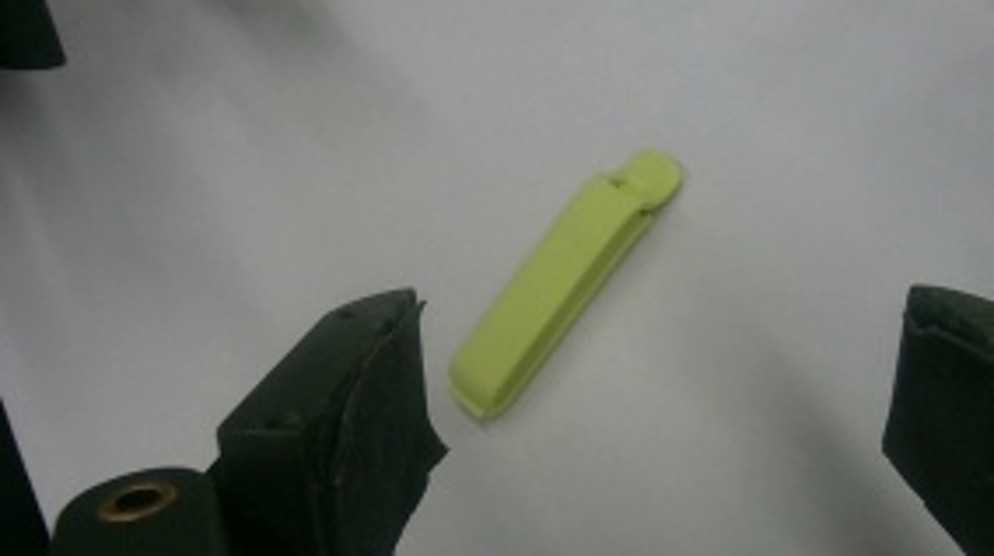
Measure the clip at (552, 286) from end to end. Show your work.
Physical size ≈ 6.9 cm
Edge pixels: (461, 404), (658, 150)
Apparent size = √((658 - 461)² + (404 - 150)²) = 321 px
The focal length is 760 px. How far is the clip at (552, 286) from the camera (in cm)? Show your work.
Distance = focal length × physical size / apparent size = 760 × 6.9 / 321 = 16.3 cm
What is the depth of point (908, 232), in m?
0.148
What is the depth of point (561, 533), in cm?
15.1
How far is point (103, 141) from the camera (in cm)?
22.2
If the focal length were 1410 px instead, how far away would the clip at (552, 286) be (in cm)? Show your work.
Distance = focal length × physical size / apparent size = 1410 × 6.9 / 321 = 30.3 cm
